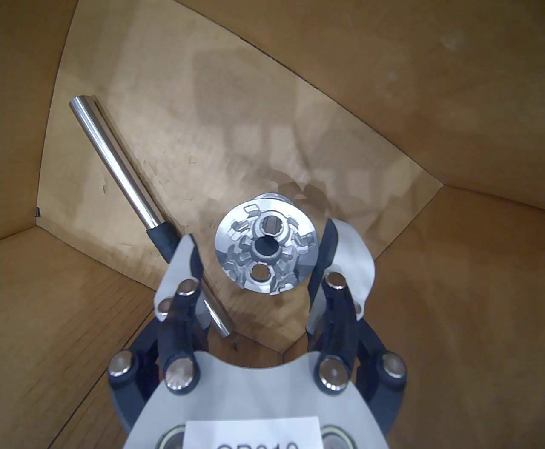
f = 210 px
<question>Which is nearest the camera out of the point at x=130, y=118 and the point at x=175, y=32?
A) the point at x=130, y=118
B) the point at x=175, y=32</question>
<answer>B</answer>
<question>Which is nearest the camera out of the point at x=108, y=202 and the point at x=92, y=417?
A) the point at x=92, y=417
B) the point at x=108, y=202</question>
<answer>A</answer>
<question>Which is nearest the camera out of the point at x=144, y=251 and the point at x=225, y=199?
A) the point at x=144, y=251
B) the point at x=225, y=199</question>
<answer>B</answer>
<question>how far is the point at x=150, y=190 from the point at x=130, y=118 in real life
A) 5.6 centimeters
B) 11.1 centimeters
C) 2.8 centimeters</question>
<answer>A</answer>
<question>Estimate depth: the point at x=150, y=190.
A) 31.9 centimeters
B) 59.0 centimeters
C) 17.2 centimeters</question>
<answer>C</answer>
